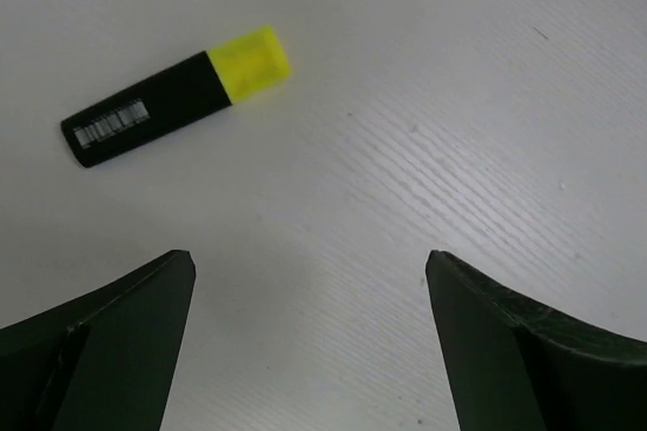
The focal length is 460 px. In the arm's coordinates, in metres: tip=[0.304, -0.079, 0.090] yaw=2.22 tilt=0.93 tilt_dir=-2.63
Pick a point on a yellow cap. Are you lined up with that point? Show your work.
Yellow cap: pixel (250, 64)
Going straight down, the gripper lands at: (286, 246)
Error right in the image ≈ -0.018 m
Error up in the image ≈ 0.084 m
Image right, in the arm's axes = (cos(yaw), sin(yaw)) = (cos(2.22), sin(2.22)) = (-0.605, 0.797)
Image up, in the arm's axes = (-sin(yaw), cos(yaw)) = (-0.797, -0.605)
Move = error right × image right + error up × image up = -0.018 × (-0.605, 0.797) + 0.084 × (-0.797, -0.605) = (-0.056, -0.065) m
New position = tip + move = (0.304, -0.079) + (-0.056, -0.065) = (0.248, -0.144) m
Length of the move = √((-0.056)² + (-0.065)²) = 0.086 m
Lined up (within 0.02 m)? 0.086 ≥ 0.02, so no
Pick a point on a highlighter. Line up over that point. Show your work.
Highlighter: pixel (226, 73)
Going straight down, the gripper lands at: (286, 246)
Error right in the image ≈ -0.029 m
Error up in the image ≈ 0.079 m
Image right, in the arm's axes = (cos(yaw), sin(yaw)) = (cos(2.22), sin(2.22)) = (-0.605, 0.797)
Image up, in the arm's axes = (-sin(yaw), cos(yaw)) = (-0.797, -0.605)
Move = error right × image right + error up × image up = -0.029 × (-0.605, 0.797) + 0.079 × (-0.797, -0.605) = (-0.045, -0.071) m
New position = tip + move = (0.304, -0.079) + (-0.045, -0.071) = (0.259, -0.150) m
Length of the move = √((-0.045)² + (-0.071)²) = 0.084 m
Lined up to begin with (within 0.02 m)? 0.084 ≥ 0.02, so no
